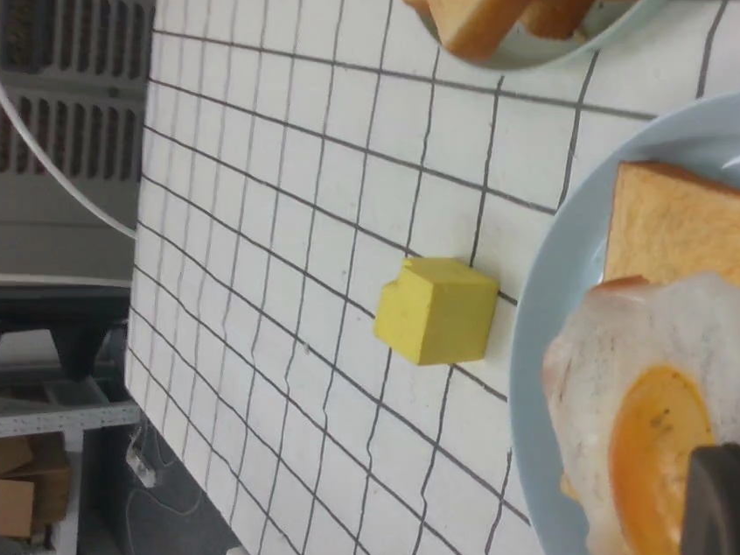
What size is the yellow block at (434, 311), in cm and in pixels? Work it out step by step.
Actual span ~ 4.7 cm
Edges: (379, 299), (490, 323)
Apparent span = sqrt((490 - 379)**2 + (323 - 299)**2) = 114 px
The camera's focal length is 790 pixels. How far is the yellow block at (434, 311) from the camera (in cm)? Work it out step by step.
Distance = focal length * actual span / apparent span = 790 * 4.7 / 114 = 32.6 cm
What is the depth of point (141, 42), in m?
0.89
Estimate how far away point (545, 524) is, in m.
0.28
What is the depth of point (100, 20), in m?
0.85
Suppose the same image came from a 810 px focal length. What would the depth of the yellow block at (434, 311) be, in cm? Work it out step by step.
Distance = focal length * actual span / apparent span = 810 * 4.7 / 114 = 33.4 cm
